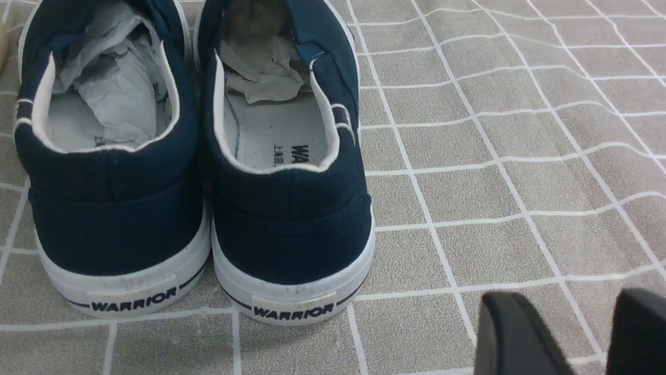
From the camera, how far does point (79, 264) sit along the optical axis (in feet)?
0.764

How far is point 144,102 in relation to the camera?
0.294 metres

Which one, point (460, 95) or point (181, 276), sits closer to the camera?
point (181, 276)

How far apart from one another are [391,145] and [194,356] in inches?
6.49

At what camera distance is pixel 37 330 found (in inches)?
9.63

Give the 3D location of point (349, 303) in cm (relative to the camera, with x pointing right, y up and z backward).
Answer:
(0.7, -4.9, -26.0)

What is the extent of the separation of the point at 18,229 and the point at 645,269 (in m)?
0.290

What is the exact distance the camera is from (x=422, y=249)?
0.293 meters

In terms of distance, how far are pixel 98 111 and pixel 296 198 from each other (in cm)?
12.8

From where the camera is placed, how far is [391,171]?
0.332m

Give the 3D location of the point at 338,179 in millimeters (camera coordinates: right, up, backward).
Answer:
(2, 3, -217)

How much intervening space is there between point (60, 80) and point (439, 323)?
0.196 m

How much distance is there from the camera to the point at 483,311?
115mm

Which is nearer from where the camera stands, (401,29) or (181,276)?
(181,276)

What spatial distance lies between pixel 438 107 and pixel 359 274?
0.528ft

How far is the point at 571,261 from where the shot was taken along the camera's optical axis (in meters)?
0.295

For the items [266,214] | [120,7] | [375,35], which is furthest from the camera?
[375,35]

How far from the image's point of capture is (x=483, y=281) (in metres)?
0.281

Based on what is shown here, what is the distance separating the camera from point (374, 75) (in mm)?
400

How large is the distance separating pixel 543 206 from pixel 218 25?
0.185m

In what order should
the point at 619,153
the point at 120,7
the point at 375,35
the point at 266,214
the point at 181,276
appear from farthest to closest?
the point at 375,35, the point at 619,153, the point at 120,7, the point at 181,276, the point at 266,214

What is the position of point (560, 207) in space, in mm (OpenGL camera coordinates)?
(115, -10, -321)

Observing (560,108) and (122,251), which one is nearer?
(122,251)
